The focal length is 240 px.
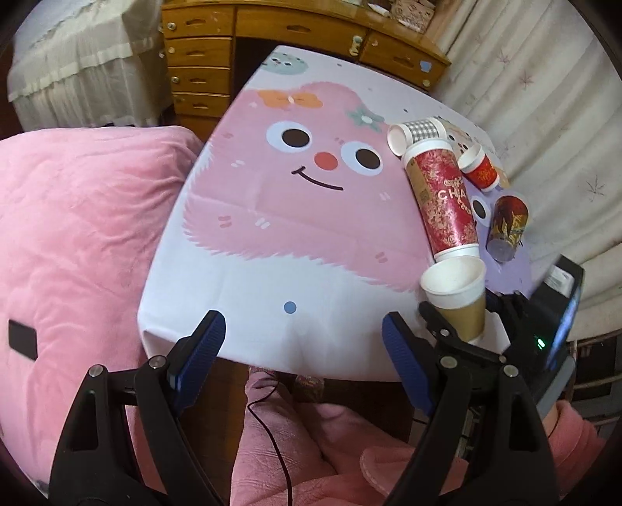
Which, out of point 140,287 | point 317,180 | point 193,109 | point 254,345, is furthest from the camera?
point 193,109

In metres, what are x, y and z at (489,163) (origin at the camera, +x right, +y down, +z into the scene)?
(0.371, -0.170, 0.359)

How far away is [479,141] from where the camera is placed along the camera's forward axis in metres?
0.52

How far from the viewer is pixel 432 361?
74 millimetres

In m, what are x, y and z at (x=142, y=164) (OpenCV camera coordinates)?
(-0.349, -0.179, 0.408)

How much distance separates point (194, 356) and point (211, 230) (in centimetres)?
20.2

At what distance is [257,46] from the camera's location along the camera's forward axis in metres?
0.75

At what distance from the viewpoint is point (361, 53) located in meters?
0.71

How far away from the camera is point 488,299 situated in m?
0.22

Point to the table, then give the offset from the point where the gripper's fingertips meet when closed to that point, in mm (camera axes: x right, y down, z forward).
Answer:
[272, 218], offset (-38, -69, 151)

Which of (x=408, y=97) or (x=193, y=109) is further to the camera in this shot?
(x=193, y=109)

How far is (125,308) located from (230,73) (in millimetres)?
1023

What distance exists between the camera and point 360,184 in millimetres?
330

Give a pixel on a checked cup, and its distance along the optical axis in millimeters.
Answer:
[416, 134], 326 millimeters

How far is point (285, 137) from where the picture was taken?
1.097 ft

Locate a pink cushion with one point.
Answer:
(78, 234)

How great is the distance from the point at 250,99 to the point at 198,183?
0.20m

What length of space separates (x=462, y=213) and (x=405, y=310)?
146 millimetres

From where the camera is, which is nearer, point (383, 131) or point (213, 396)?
point (383, 131)

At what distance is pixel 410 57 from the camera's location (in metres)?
0.67
